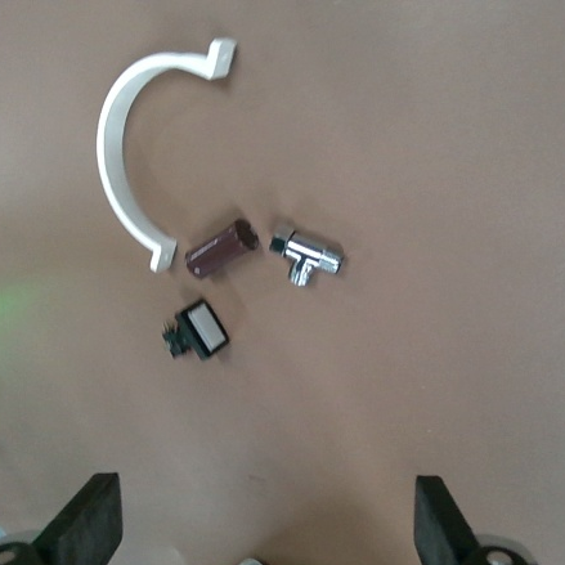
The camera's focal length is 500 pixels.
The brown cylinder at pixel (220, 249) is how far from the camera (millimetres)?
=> 417 mm
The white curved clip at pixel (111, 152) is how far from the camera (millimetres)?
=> 436 mm
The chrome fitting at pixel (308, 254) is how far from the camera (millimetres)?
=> 396 mm
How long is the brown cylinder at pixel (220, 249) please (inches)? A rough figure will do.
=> 3 in
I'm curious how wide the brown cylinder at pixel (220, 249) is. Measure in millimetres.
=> 25 mm
